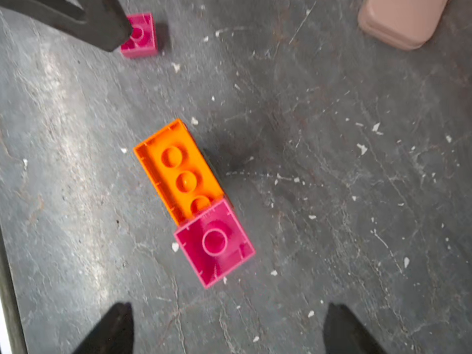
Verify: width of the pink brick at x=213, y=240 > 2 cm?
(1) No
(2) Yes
2
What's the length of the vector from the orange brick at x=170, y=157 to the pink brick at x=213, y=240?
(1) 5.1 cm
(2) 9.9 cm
1
